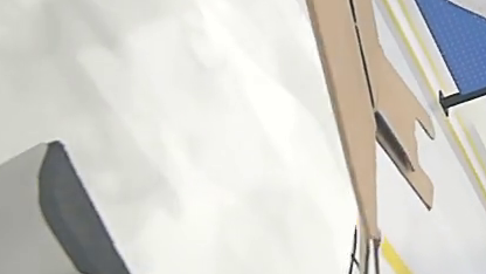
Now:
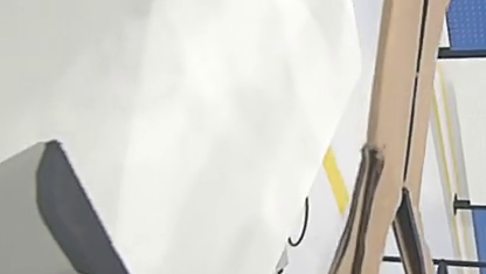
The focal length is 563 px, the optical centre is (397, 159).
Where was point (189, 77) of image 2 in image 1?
[209, 191]
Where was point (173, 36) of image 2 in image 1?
[185, 161]
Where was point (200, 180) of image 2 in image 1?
out of view
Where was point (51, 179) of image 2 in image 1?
on the gripper
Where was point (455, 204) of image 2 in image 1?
out of view
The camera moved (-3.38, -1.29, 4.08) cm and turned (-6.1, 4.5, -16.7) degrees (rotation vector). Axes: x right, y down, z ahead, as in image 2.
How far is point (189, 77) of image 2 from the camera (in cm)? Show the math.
Same point in image 1: (209, 191)
Lens distortion: small
Without the rotation = (209, 191) rotated by (6.1, -4.5, 16.7) degrees = (165, 68)
Disparity in x = 165 - 189 = -24 px
Pixels from centre = 165 - 397 = -232 px
Depth = (focal length × move right - pixels from centre × move ahead) / disparity = (563 × (-3.38) - (-232) × 4.08) / (-24) = (-1902.94 - (-946.56)) / (-24) = -956.38 / (-24) = 39.8 cm
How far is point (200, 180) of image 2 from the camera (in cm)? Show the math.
Same point in image 1: out of view, so can't triangulate
Depth by eye ≈ 41.0 cm
